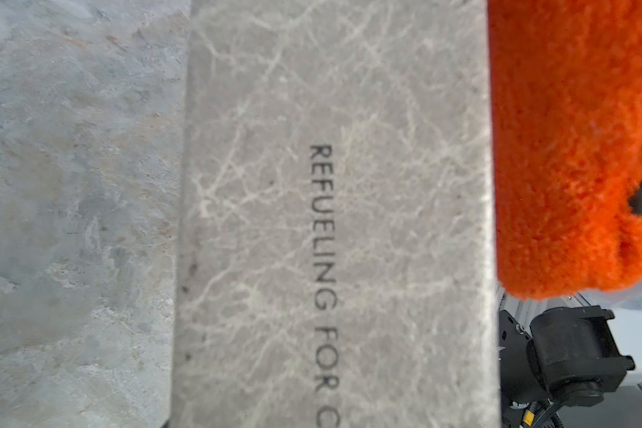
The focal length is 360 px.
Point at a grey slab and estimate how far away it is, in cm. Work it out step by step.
Position in the image: (333, 416)
Edges: (181, 217), (492, 216)
Size in the image = √((492 − 181)² + (217 − 216)²) = 311 px
Real size ≈ 6.0 cm
Distance = focal length × real size ÷ size in the image = 360 × 6.0 ÷ 311 = 6.9 cm
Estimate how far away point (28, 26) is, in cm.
40.6
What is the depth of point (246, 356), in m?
0.068
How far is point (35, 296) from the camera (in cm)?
28.2
